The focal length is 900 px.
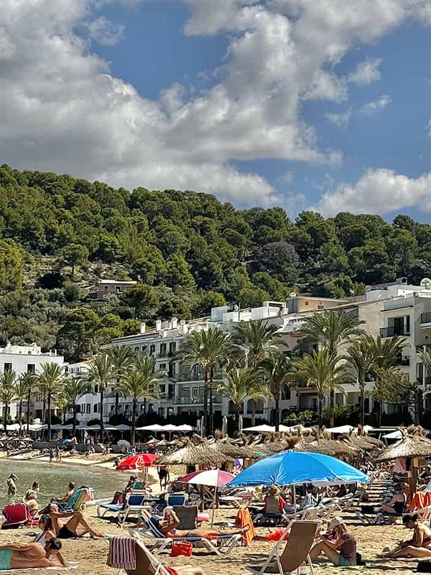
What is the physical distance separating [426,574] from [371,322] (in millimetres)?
52340

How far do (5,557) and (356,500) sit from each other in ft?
43.3

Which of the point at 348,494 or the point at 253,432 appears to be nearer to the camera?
the point at 348,494

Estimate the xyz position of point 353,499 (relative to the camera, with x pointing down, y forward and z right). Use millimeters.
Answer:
(5405, 22912, 3520)

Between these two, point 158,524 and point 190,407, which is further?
point 190,407

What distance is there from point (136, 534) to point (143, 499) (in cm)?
1230

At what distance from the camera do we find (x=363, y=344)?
179 ft

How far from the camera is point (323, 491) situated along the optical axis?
26250 millimetres

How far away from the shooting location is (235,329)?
71.5 meters

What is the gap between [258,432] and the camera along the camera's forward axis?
47220 millimetres

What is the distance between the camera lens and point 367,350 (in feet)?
176

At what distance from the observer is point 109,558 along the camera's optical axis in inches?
397

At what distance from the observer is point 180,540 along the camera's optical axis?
14.7 metres

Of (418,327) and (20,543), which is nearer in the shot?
(20,543)

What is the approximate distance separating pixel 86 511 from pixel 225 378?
1801 inches

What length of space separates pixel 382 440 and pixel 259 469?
26.1m

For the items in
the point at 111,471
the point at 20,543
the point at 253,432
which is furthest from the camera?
the point at 111,471

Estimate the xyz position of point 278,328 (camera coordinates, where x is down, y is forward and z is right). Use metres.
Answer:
(3.24, 70.46, 4.96)

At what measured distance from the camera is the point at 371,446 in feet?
95.0

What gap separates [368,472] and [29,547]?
74.1 feet

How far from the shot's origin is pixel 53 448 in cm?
7334

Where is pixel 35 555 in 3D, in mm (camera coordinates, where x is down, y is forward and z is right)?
(3981, 13282, -2674)

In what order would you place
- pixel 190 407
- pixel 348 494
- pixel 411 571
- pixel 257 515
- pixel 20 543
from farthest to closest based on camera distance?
pixel 190 407 > pixel 348 494 > pixel 257 515 > pixel 20 543 > pixel 411 571
